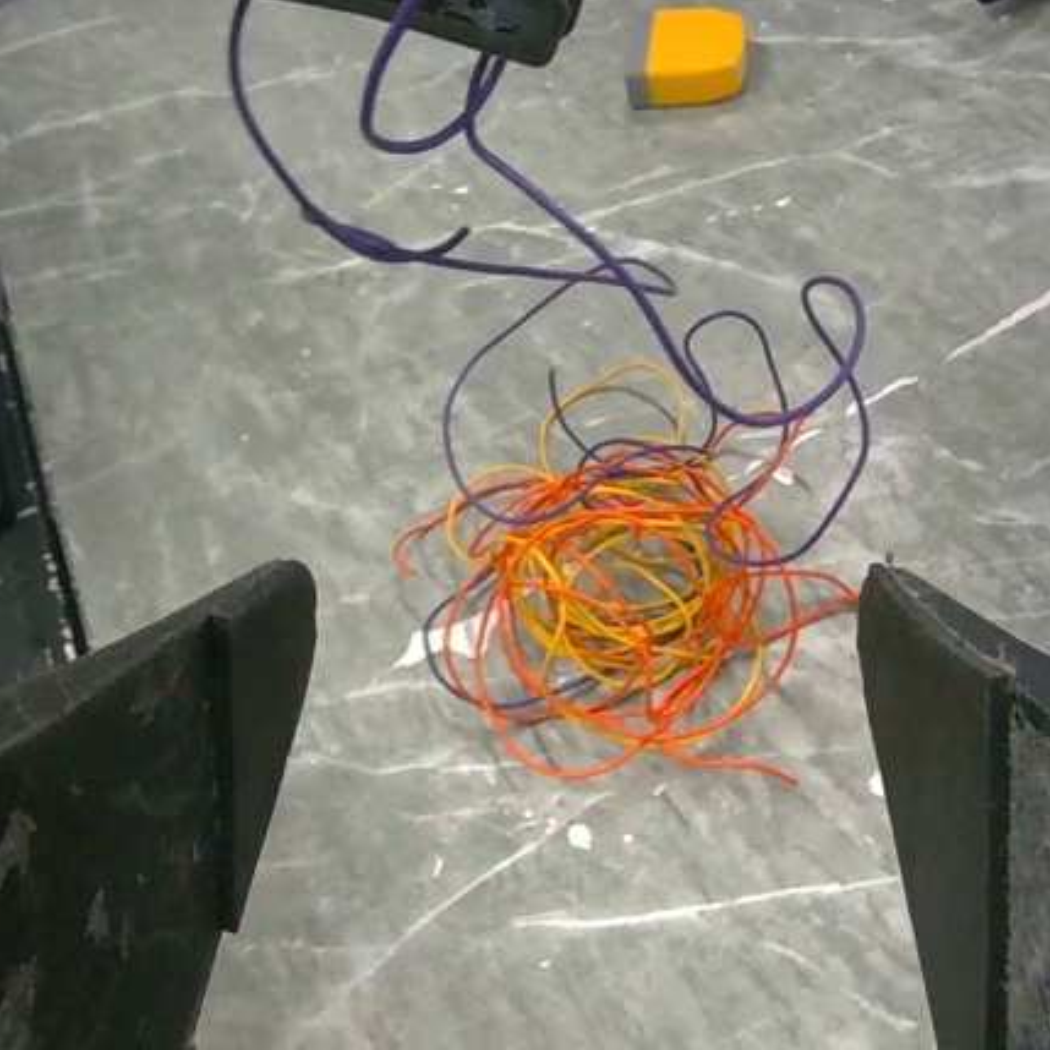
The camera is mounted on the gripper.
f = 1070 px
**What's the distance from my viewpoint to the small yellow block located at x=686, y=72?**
About 46.3 centimetres

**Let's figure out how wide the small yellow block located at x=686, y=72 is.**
About 4.7 centimetres

